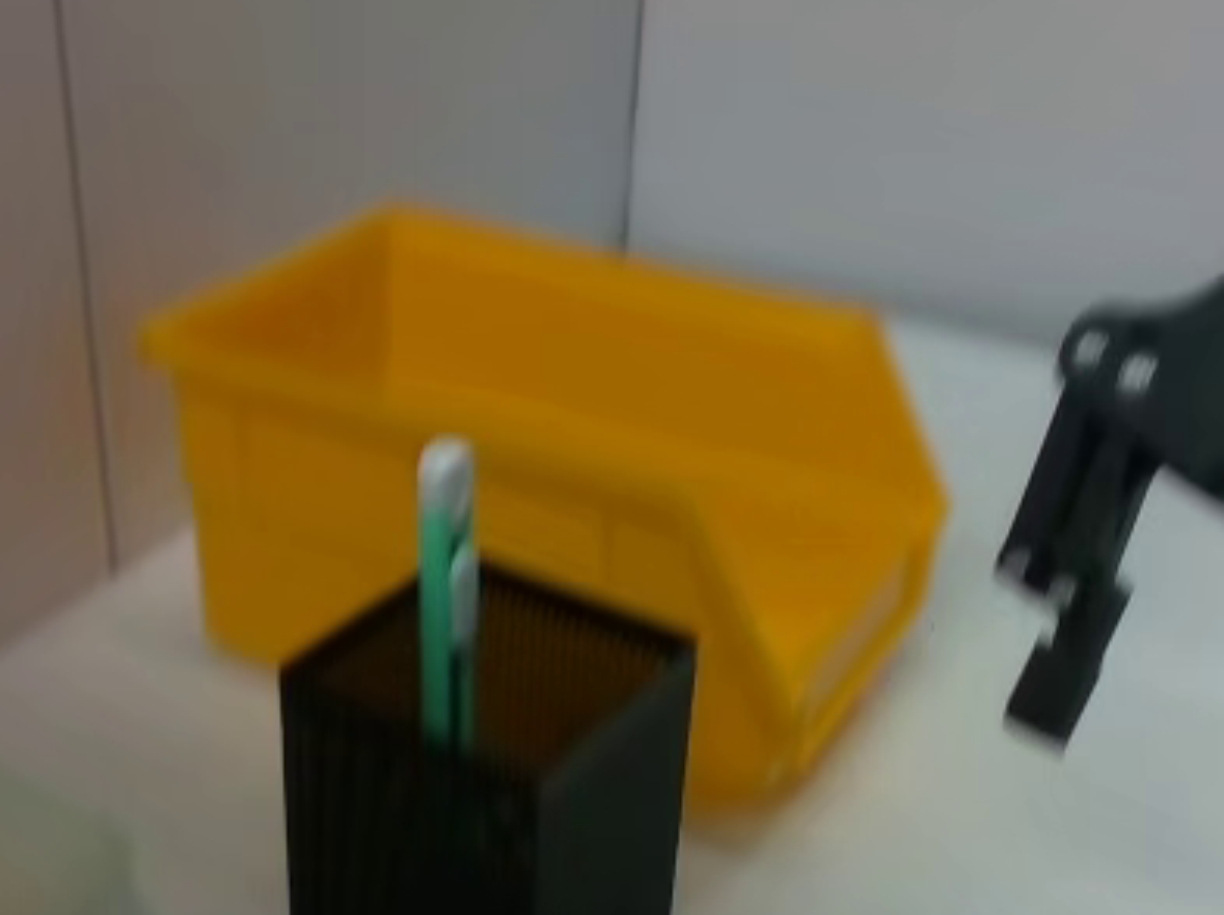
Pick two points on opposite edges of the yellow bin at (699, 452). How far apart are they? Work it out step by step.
True span ~ 23.8 cm
Edges: (183, 419), (924, 589)
Span in the image = sqrt((924 - 183)**2 + (589 - 419)**2) = 760 px
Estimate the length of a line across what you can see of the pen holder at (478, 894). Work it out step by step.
True span ~ 9.7 cm
Edges: (286, 818), (674, 857)
Span in the image = sqrt((674 - 286)**2 + (857 - 818)**2) = 390 px
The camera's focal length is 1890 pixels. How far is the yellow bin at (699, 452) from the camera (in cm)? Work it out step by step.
Depth = focal length * true span / span in the image = 1890 * 23.8 / 760 = 59.2 cm
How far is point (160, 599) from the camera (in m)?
0.654
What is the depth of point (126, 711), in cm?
59.7
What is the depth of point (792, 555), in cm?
63.0
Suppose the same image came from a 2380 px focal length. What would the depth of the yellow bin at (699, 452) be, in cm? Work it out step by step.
Depth = focal length * true span / span in the image = 2380 * 23.8 / 760 = 74.5 cm
